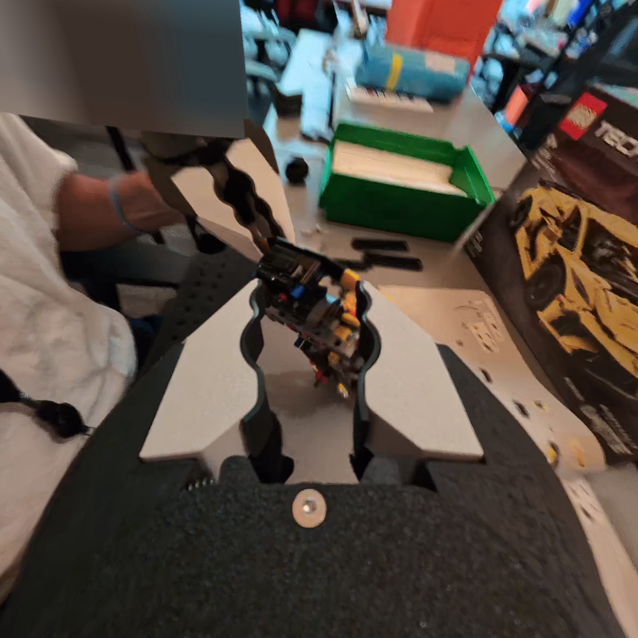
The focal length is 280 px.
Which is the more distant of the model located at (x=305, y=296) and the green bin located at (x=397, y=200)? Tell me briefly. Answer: The green bin, by depth.
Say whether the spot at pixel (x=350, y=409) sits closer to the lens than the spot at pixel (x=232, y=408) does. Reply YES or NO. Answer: NO
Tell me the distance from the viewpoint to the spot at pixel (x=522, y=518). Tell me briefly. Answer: 5.3 cm or so.
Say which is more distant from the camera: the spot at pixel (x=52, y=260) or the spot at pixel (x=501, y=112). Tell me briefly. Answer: The spot at pixel (x=501, y=112), I'd say.
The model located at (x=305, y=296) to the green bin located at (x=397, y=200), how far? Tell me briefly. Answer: Close to 41.3 cm.
